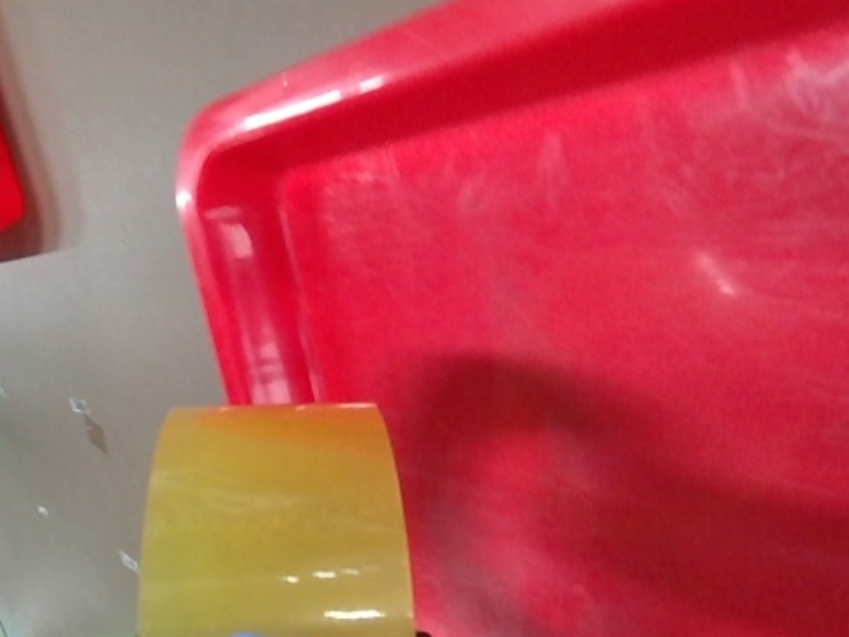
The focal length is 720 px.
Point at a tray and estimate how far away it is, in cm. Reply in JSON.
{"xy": [668, 328], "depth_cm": 17.1}
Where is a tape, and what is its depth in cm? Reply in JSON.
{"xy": [280, 571], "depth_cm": 13.0}
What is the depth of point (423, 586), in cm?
27.9
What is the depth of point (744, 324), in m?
0.16
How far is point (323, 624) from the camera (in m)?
0.12
